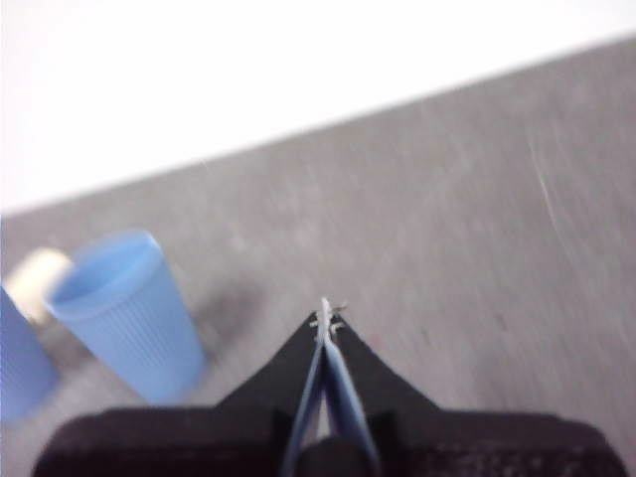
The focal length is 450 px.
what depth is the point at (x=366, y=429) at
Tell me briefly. 6.3 cm or so.
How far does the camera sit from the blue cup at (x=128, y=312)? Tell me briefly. Approximately 30.0 cm.
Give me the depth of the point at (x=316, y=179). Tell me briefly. Approximately 60.1 cm.
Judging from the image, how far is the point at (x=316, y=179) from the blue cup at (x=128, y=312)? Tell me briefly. The distance is about 34.8 cm.
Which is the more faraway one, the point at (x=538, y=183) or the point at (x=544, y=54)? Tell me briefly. The point at (x=544, y=54).
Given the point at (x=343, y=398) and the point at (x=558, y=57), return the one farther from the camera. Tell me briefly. It's the point at (x=558, y=57).
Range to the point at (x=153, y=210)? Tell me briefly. It's about 68.4 cm away.
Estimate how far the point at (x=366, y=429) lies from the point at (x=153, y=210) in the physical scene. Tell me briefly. 68.0 cm
